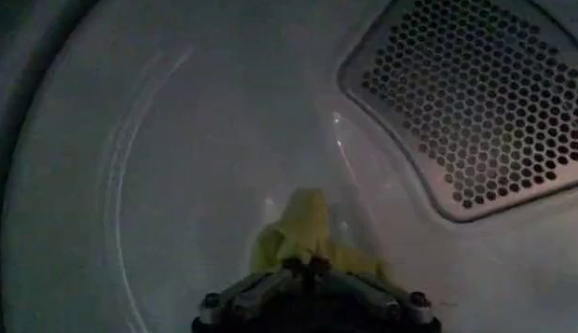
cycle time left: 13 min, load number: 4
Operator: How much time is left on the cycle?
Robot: There are 13 minutes left on the cycle.
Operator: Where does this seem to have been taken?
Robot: Inside a dryer drum
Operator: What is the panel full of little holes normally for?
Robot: Letting air flow through
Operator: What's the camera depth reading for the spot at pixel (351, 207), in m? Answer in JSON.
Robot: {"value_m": 0.22}
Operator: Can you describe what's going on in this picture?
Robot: A dark gripper reaches in from the bottom of the view, with a crumpled yellow cloth at its tips. Behind it is a smooth, dim grey surface with a curved edge on the left. A panel full of small holes sits at the upper right.
